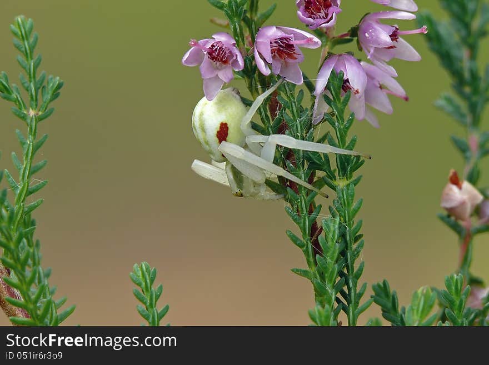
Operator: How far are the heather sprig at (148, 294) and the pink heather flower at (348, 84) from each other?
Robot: 1.9 centimetres
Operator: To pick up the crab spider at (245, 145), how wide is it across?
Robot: 0.8 centimetres
